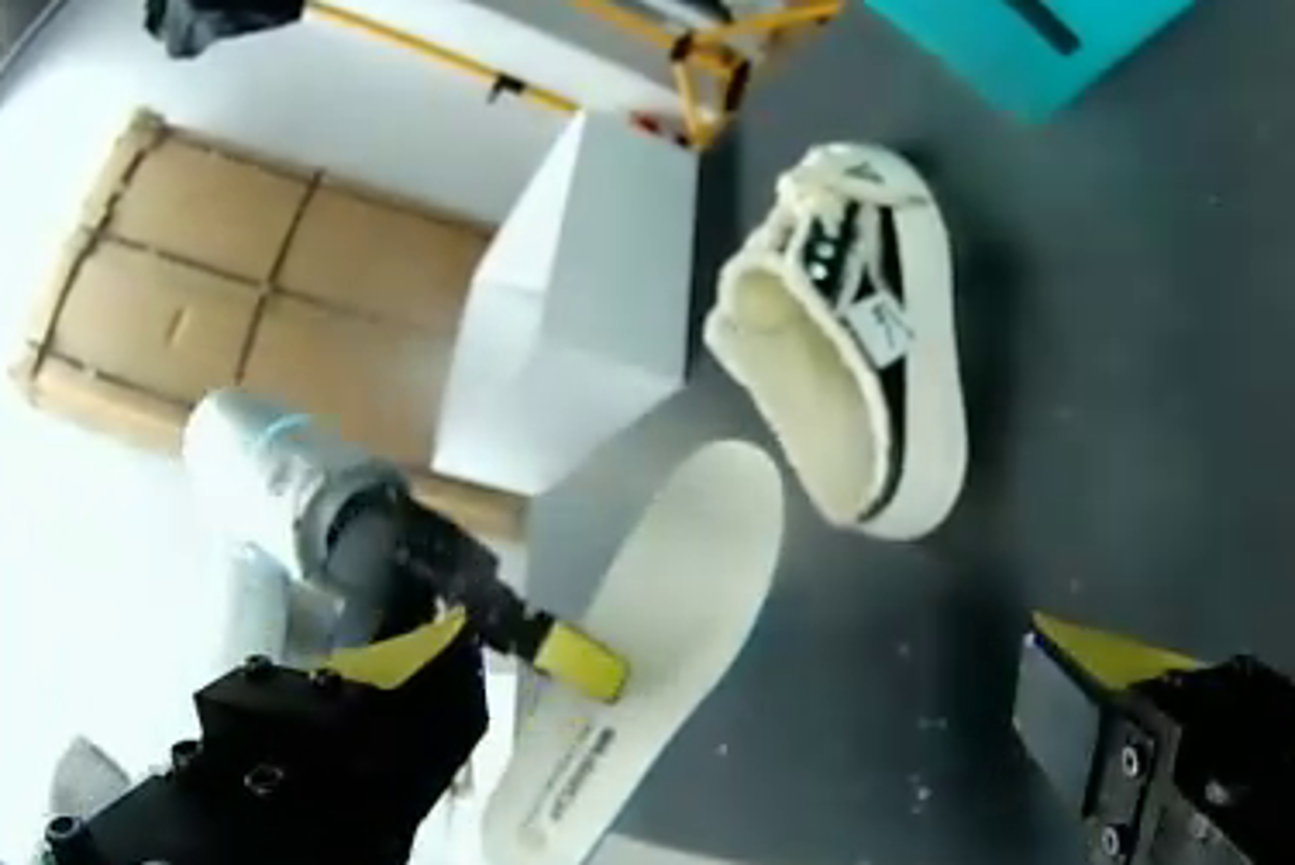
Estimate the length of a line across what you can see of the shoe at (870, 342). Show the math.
Actual size ≈ 12.7 cm
Opposite edges: (719, 355), (952, 335)
Size in pixels = √((952 - 719)² + (355 - 335)²) = 234 px
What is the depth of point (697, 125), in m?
2.338
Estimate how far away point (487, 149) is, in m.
1.997
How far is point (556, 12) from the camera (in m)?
2.147
